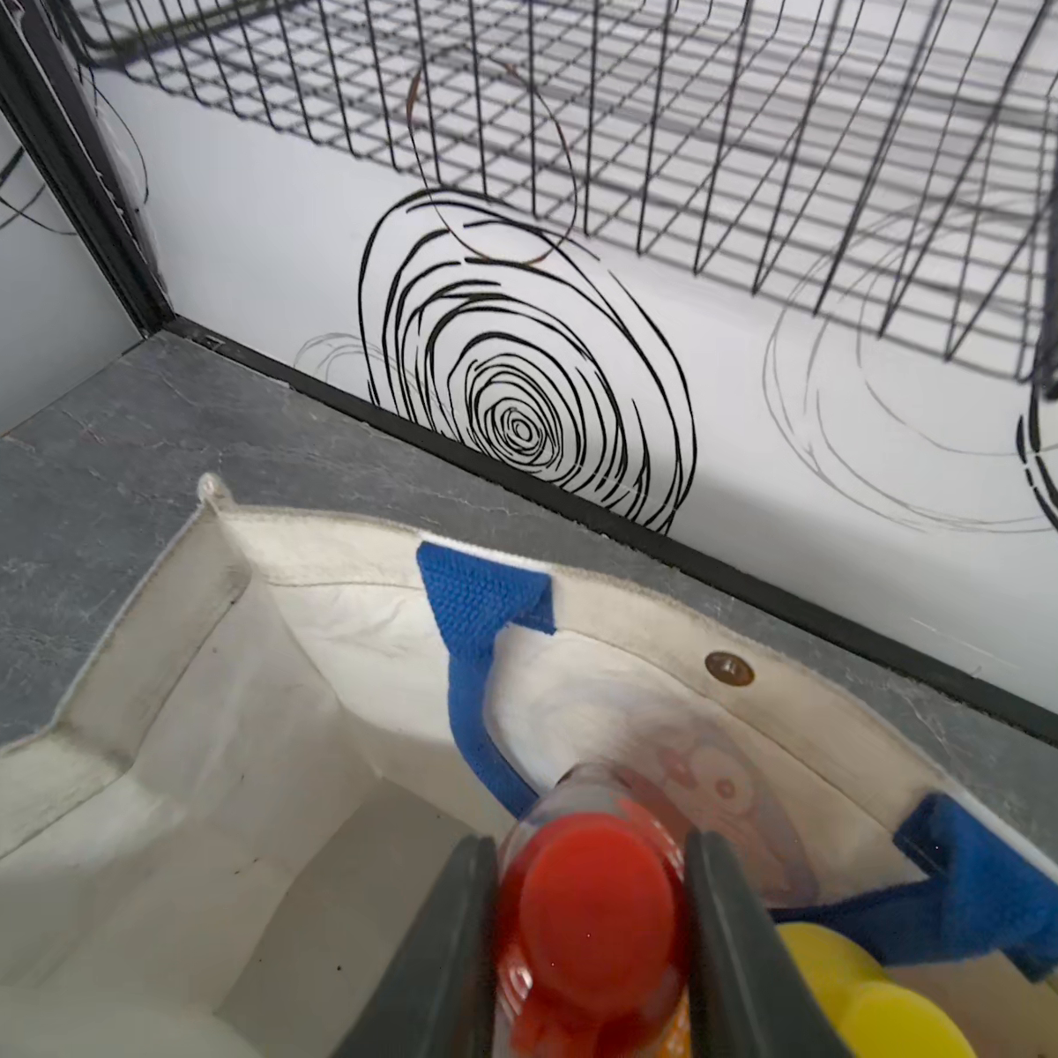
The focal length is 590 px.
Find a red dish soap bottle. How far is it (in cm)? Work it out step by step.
Position in the image: (589, 931)
Edges: (497, 909), (688, 912)
Apparent size = sqrt((688 - 497)**2 + (912 - 909)**2) = 191 px
True size ~ 2.6 cm
Depth = focal length * true size / apparent size = 590 * 2.6 / 191 = 8.0 cm
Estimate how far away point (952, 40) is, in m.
0.218
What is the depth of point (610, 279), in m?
0.375
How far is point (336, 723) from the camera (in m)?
0.268
